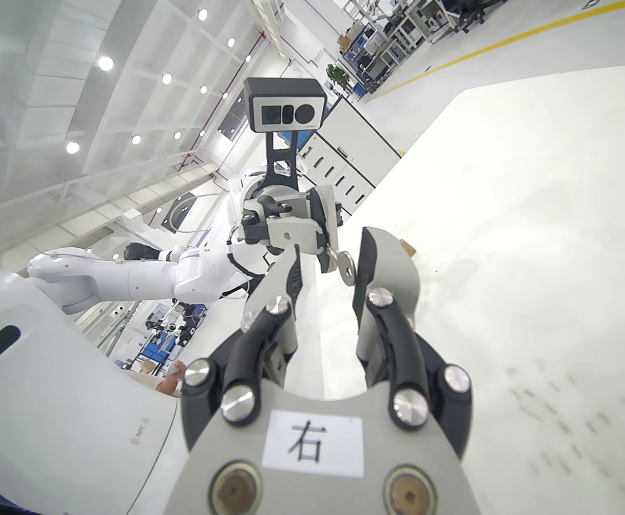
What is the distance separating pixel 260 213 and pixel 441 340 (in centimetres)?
24.6

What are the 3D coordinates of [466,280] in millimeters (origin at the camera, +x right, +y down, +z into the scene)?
(174, 45, 268)

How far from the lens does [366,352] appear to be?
0.328 feet

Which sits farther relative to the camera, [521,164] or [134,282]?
[134,282]

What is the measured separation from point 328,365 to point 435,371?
35.6 centimetres

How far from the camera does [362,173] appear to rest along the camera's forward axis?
211.4 cm

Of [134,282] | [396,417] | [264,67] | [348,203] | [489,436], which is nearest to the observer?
[396,417]

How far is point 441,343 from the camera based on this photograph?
25.1cm

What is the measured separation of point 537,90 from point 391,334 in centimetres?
48.1

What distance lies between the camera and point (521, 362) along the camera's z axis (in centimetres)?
18.0

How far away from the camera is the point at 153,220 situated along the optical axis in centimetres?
651.3

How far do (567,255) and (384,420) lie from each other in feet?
0.790

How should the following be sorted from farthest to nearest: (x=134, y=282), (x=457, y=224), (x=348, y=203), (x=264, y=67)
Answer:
(x=264, y=67) > (x=348, y=203) > (x=134, y=282) > (x=457, y=224)

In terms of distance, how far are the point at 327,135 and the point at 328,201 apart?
1953 mm

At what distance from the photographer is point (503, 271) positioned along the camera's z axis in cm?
23.7

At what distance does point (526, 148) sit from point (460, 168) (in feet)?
0.329

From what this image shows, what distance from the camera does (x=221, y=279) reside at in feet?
1.591

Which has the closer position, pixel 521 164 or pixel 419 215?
pixel 521 164

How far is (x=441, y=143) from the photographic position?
489 mm

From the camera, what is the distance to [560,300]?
0.180 m

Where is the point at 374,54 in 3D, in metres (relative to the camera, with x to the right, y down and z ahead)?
(1.431, -4.603, 5.665)

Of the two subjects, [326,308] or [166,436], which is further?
[326,308]

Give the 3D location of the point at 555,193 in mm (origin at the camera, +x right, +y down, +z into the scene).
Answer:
(248, -49, 231)
